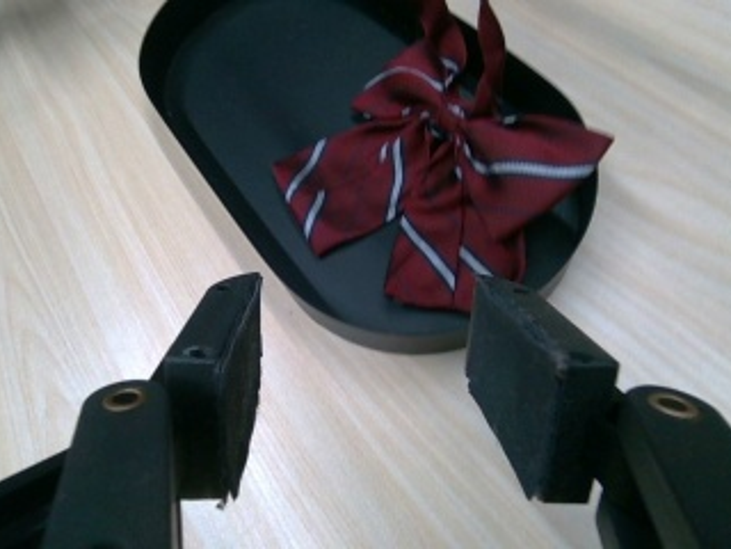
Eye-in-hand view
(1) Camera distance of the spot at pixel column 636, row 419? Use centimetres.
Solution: Looks like 6.7 cm.
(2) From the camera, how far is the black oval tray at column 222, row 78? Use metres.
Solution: Its depth is about 0.310 m.
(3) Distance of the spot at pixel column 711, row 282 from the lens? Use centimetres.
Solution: 22.0 cm or so.
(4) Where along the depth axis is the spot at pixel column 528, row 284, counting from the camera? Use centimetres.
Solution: Around 22.5 cm.
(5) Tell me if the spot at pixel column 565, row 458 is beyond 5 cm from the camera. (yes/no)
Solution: yes
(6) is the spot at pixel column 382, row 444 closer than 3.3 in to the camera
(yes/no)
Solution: no
